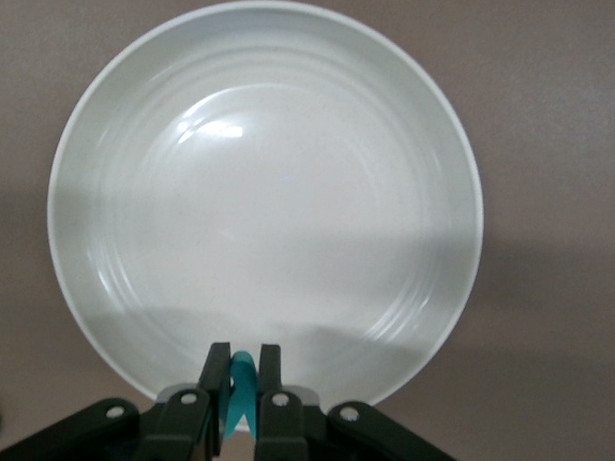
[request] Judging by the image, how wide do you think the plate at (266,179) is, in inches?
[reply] It's about 8in across.
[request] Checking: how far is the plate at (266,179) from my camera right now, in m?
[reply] Maybe 0.21m.
